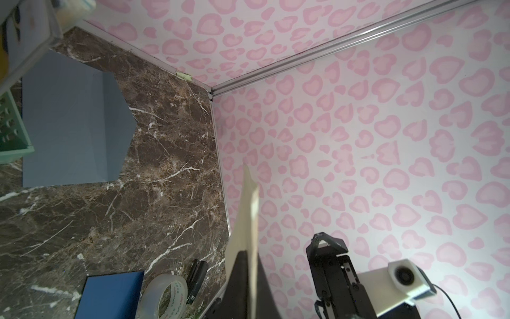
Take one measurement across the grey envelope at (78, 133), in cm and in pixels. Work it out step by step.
Actual size: about 21.8 cm
Edge pixels: (78, 61), (79, 183)
Size in the image = sqrt((79 - 78)^2 + (183 - 61)^2) = 122 px
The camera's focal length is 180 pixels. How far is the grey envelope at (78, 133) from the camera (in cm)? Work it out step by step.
Distance from the camera = focal length * actual size / size in the image = 180 * 21.8 / 122 = 32.2 cm
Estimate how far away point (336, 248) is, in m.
0.28
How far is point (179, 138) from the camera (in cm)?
55.2
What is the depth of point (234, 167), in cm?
82.0
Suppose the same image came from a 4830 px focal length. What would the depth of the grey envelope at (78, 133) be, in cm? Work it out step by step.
Distance from the camera = focal length * actual size / size in the image = 4830 * 21.8 / 122 = 863.1 cm
